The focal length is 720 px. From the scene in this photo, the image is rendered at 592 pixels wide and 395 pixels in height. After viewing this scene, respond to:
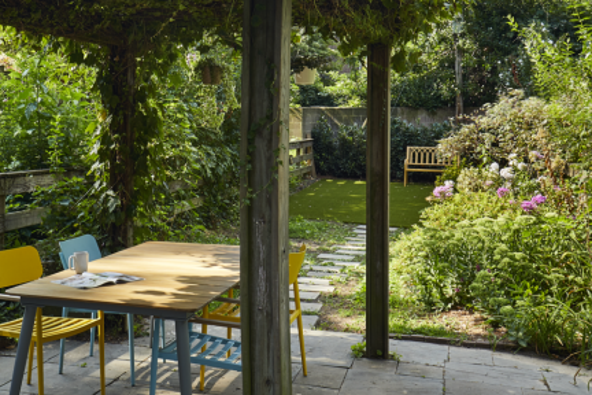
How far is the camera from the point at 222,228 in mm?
8889

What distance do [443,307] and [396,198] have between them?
6.77 meters

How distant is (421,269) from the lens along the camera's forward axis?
5872 mm

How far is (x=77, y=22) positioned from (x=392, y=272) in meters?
3.51

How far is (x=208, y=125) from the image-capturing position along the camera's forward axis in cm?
896

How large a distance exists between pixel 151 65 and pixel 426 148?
9.76 meters

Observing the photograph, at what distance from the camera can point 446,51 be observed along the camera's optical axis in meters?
15.2

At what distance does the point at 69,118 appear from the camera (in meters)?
5.49

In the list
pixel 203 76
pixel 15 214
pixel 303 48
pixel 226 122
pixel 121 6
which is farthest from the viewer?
pixel 303 48

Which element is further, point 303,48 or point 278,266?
point 303,48

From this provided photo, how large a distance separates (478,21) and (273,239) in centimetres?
1398

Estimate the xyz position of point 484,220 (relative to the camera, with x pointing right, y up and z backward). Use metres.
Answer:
(1.38, -0.15, -5.74)

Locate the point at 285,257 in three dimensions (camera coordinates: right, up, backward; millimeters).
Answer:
(-42, -193, -2447)

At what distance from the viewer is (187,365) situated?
300cm

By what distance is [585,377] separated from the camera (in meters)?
4.40

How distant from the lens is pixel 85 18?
13.7ft

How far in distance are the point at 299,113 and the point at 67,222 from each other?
8811mm

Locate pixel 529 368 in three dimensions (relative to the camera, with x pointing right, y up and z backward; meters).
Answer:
(1.31, -0.96, -4.54)

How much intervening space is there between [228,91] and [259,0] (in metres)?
7.77

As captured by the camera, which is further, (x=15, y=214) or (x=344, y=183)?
(x=344, y=183)

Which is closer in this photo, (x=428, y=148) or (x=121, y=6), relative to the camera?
(x=121, y=6)

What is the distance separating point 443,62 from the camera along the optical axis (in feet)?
50.2

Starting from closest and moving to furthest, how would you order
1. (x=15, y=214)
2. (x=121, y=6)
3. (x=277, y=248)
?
1. (x=277, y=248)
2. (x=121, y=6)
3. (x=15, y=214)
